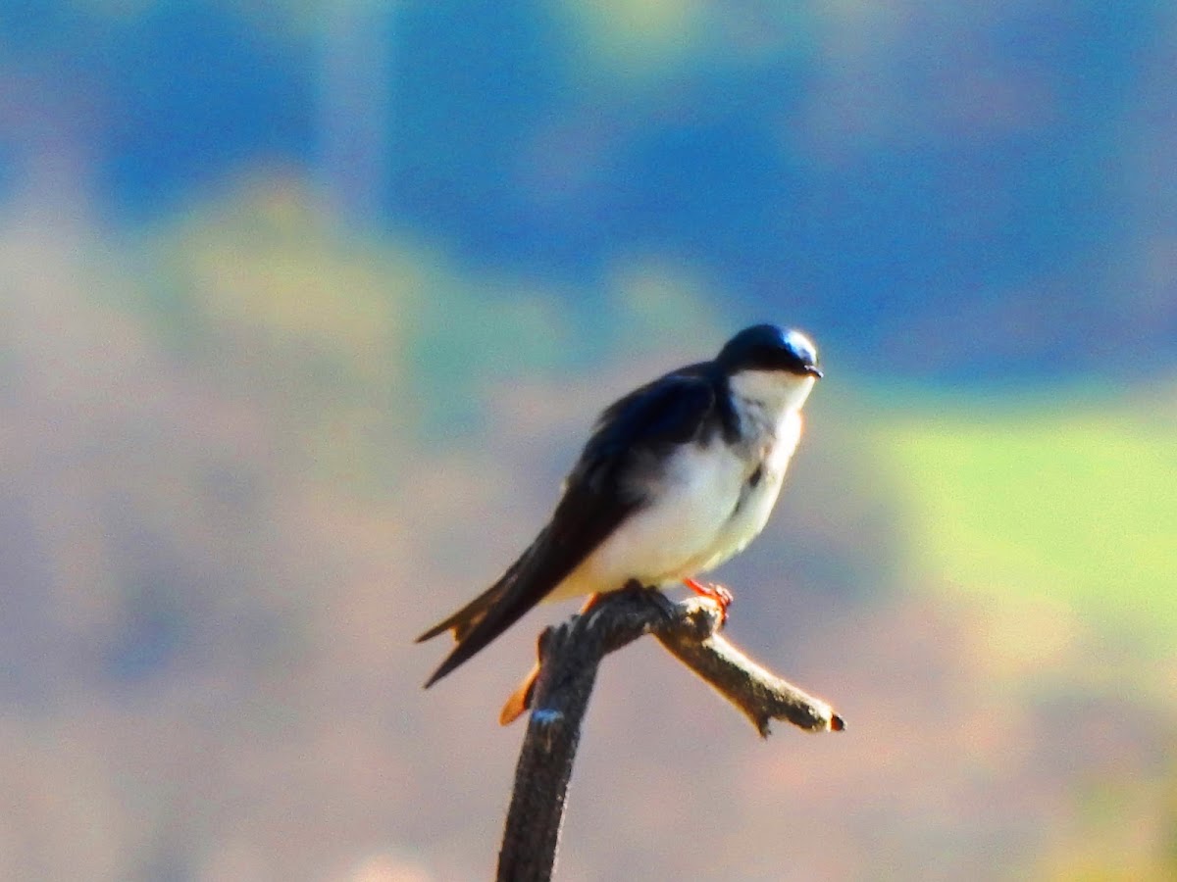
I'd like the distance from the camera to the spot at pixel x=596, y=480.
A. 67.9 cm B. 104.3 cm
A
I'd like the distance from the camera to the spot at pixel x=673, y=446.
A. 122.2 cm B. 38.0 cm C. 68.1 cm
C
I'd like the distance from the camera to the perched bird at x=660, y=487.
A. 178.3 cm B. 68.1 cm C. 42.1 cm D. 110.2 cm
B
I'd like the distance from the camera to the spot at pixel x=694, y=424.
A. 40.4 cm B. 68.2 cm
B
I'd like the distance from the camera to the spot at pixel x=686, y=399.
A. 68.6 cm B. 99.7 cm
A
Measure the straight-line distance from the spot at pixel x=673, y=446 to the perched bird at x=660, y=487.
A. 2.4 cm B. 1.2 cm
B
